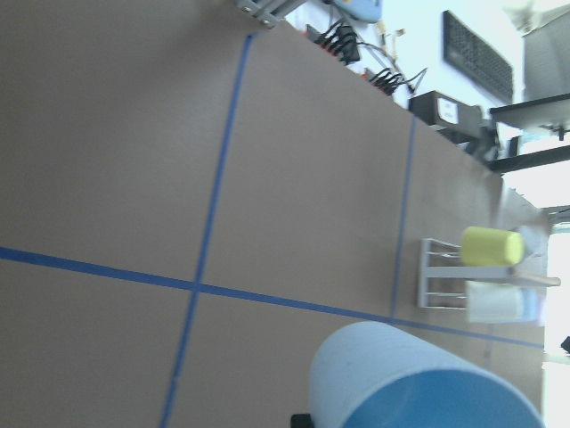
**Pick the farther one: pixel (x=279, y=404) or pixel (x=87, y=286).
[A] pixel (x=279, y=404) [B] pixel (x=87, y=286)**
A

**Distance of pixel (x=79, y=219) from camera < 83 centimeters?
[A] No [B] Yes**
B

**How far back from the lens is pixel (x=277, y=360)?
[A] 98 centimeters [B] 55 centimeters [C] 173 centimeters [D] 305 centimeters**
B

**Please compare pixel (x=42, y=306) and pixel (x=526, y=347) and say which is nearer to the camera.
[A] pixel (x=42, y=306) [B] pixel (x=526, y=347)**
A

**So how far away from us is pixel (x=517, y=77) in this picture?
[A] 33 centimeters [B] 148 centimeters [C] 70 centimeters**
B

